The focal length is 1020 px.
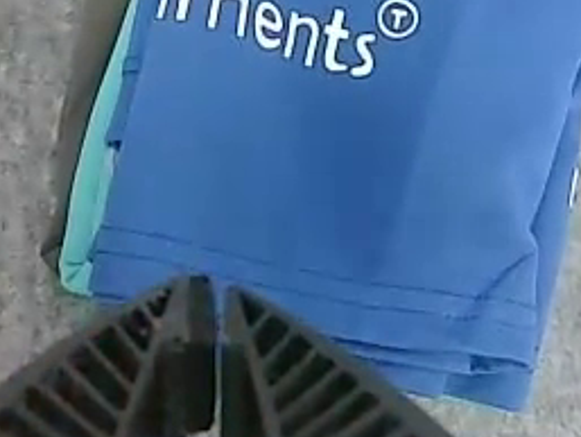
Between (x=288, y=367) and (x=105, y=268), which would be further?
(x=105, y=268)

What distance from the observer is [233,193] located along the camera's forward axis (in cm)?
28.0

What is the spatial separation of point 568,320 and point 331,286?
0.12 metres

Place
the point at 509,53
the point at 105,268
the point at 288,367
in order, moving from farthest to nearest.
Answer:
the point at 509,53
the point at 105,268
the point at 288,367

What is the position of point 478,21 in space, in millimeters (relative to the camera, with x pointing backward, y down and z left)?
(-296, -58, -55)

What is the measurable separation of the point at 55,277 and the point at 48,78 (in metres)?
0.06

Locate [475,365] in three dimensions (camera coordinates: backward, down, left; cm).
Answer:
(-30.3, 4.3, -5.4)

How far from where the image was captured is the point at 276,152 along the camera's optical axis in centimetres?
28.3

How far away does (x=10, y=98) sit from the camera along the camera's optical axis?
31.0 cm

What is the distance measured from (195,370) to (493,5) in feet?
0.66

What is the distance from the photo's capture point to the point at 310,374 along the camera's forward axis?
11.8 cm

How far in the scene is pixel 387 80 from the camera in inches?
11.39

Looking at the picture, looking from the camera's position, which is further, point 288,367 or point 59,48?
point 59,48

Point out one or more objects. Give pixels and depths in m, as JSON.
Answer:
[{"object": "blue printed shirt", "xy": [362, 93], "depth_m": 0.288}]

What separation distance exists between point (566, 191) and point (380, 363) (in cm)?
7.7

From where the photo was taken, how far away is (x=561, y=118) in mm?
302

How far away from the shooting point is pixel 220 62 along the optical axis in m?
0.28

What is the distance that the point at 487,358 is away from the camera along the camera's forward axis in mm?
301
